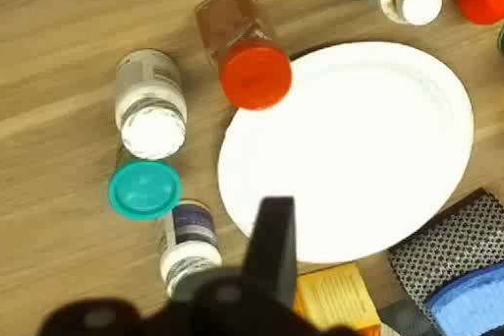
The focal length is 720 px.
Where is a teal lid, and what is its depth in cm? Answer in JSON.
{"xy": [143, 186], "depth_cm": 51.7}
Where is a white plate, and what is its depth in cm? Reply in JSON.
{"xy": [358, 146], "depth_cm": 61.6}
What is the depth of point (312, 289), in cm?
65.1
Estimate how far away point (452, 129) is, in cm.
61.4
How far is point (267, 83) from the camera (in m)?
0.440
